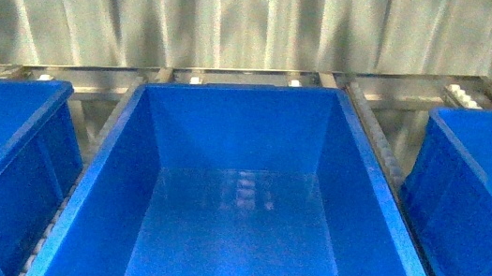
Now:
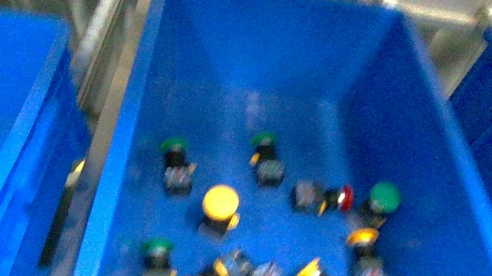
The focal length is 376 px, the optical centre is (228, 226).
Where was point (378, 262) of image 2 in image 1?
out of view
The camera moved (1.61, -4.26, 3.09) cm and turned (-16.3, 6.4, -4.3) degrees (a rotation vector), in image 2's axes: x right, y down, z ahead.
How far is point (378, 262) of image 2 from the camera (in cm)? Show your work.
Same point in image 1: out of view, so can't triangulate
Depth ≈ 45.2 cm
